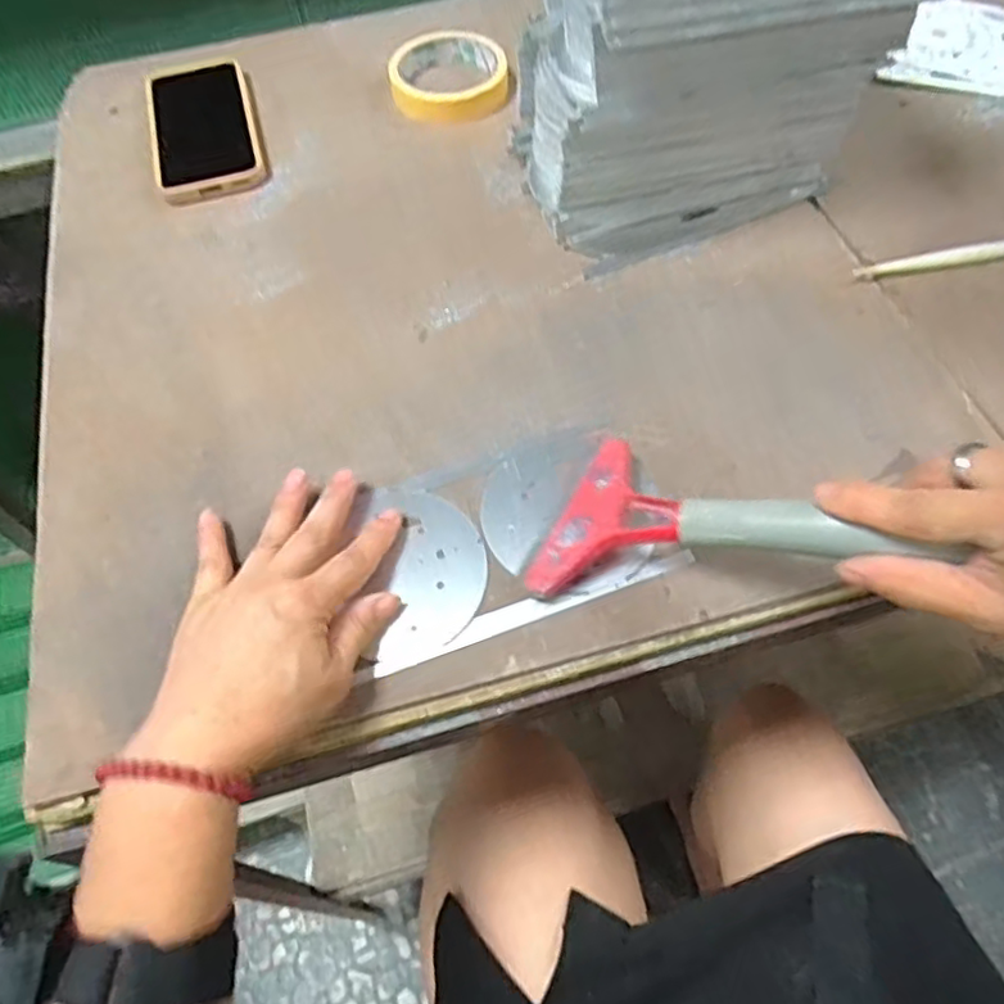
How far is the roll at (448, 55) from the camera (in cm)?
59.4
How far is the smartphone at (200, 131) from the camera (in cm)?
59.1
